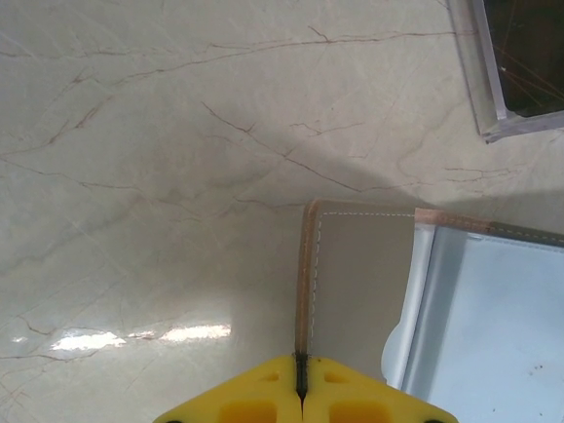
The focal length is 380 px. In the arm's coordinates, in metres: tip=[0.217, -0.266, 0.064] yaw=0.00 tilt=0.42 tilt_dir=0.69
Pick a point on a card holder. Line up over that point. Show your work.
Card holder: at (359, 283)
Where the gripper would land: (259, 310)
Offset right in the image ≈ 0.033 m
Offset up in the image ≈ 0.011 m
Image right, in the arm's axes = (cos(yaw), sin(yaw)) = (cos(0.00), sin(0.00)) = (1.000, 0.000)
Image up, in the arm's axes = (-sin(yaw), cos(yaw)) = (0.000, 1.000)
Move = offset right × image right + offset up × image up = 0.033 × (1.000, 0.000) + 0.011 × (0.000, 1.000) = (0.033, 0.011) m
New position = tip + move = (0.217, -0.266) + (0.033, 0.011) = (0.250, -0.255) m
Length of the move = √(0.033² + 0.011²) = 0.035 m
Already lined up (within 0.02 m)? 0.035 ≥ 0.02, so no
